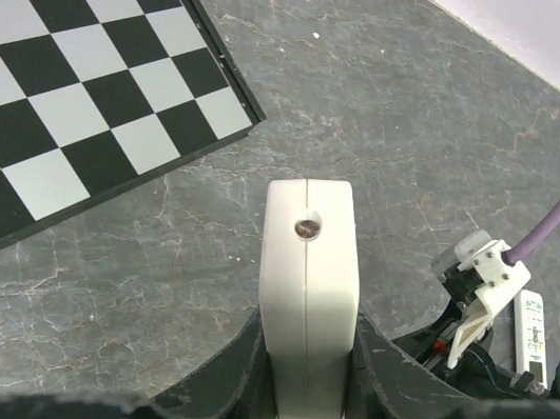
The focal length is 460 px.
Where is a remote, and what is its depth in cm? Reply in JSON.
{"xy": [310, 242], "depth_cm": 9.7}
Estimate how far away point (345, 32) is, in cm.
51.4
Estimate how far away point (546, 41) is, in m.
0.726
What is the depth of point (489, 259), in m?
0.257
